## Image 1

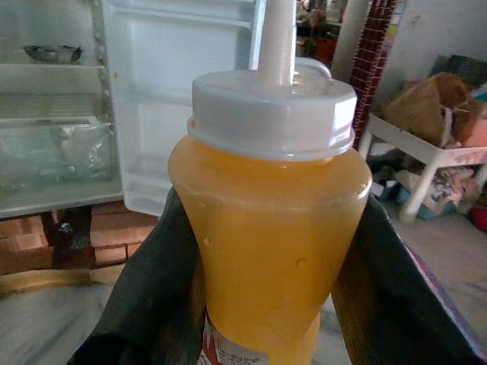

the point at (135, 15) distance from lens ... 69.9 centimeters.
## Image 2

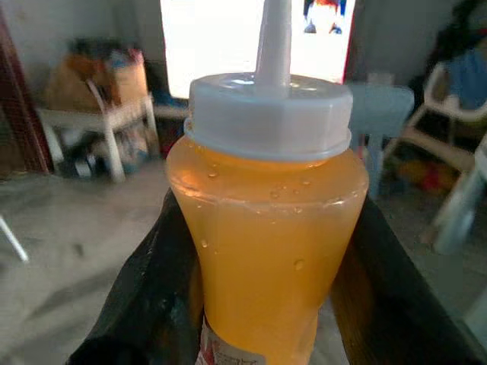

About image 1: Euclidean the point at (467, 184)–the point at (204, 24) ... 140.3 centimeters.
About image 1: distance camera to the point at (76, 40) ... 101.2 centimeters.
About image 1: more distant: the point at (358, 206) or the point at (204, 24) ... The point at (204, 24).
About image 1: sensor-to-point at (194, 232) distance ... 6.5 centimeters.
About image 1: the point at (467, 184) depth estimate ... 143.3 centimeters.
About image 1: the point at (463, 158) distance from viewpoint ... 133.9 centimeters.
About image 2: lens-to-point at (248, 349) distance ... 7.9 centimeters.
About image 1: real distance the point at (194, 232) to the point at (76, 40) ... 118.7 centimeters.
